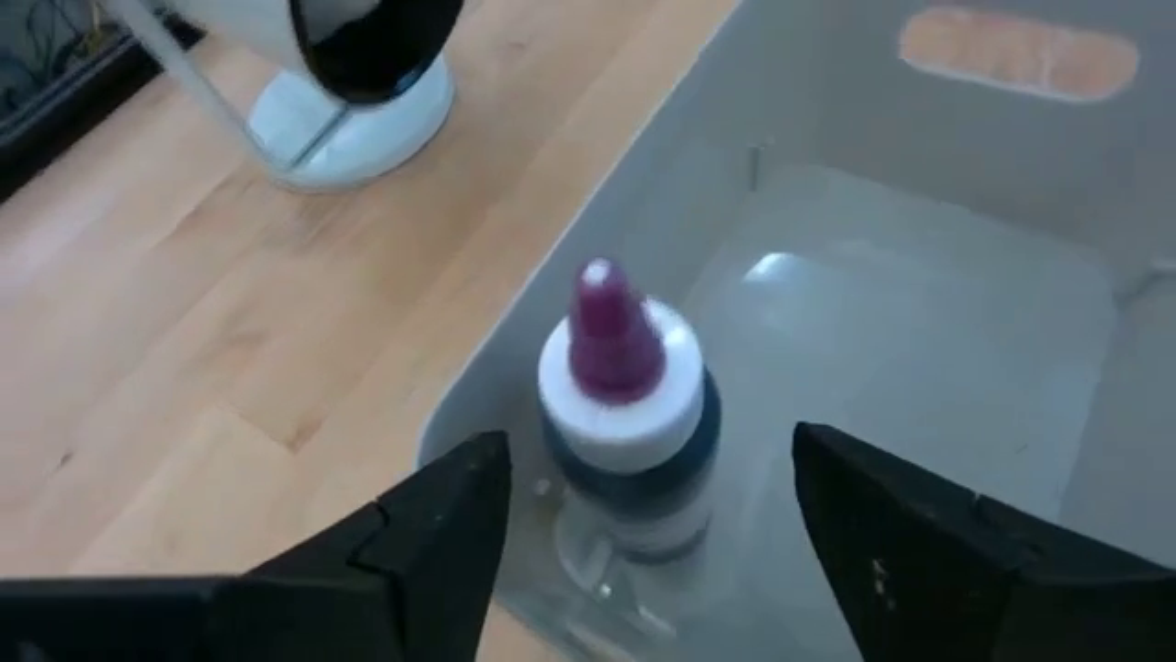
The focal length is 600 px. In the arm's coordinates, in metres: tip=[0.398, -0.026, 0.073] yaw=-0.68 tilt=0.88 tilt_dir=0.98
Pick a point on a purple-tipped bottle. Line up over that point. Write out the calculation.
Purple-tipped bottle: at (621, 414)
Where the gripper would land: (647, 441)
Error right in the image: about -0.004 m
Error up in the image: about -0.002 m
Image right, in the arm's axes = (cos(yaw), sin(yaw)) = (cos(-0.68), sin(-0.68)) = (0.778, -0.629)
Image up, in the arm's axes = (-sin(yaw), cos(yaw)) = (0.629, 0.778)
Move = error right * image right + error up * image up = -0.004 * (0.778, -0.629) + (-0.002) * (0.629, 0.778) = (-0.004, 0.001) m
Target = tip + move = (0.398, -0.026) + (-0.004, 0.001) = (0.394, -0.025) m
Length of the move = sqrt((-0.004)^2 + 0.001^2) = 0.004 m
Lined up before moving (within 0.02 m)? 0.004 < 0.02, so yes
